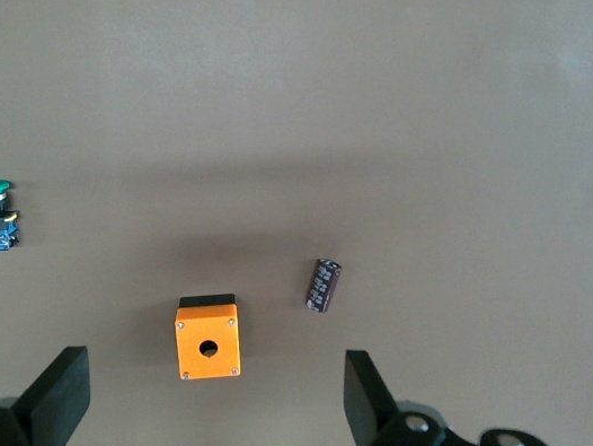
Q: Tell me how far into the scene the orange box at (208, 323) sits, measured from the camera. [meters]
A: 0.504m.
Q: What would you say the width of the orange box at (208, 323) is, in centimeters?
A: 7.2cm.
